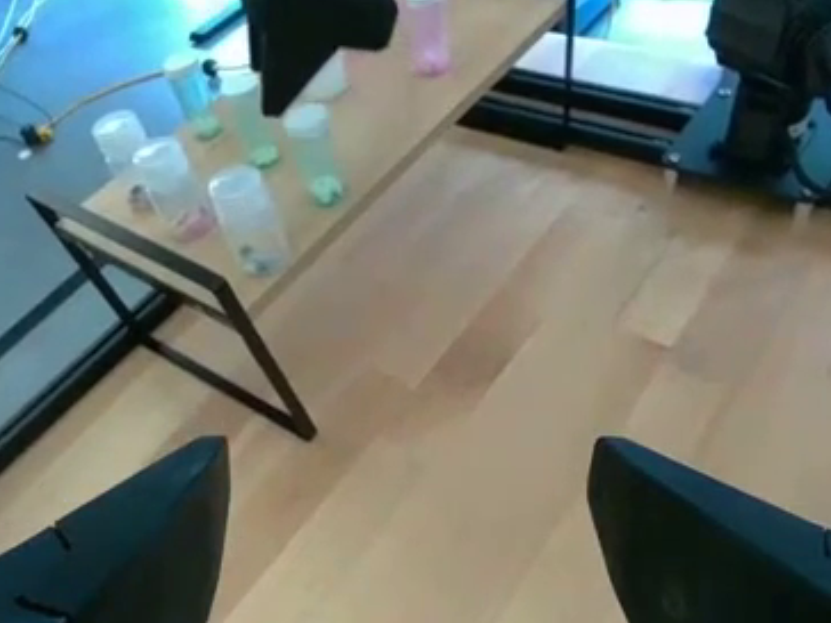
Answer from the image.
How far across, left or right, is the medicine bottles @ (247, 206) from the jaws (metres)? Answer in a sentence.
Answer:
Lining my fingers up with the medicine bottles @ (247, 206) takes a sideways move of 0.064 metres left.
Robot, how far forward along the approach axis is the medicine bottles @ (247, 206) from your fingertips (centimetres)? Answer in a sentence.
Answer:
Projected onto the approach axis, the distance from the fingertips to the medicine bottles @ (247, 206) comes to 32.9 centimetres.
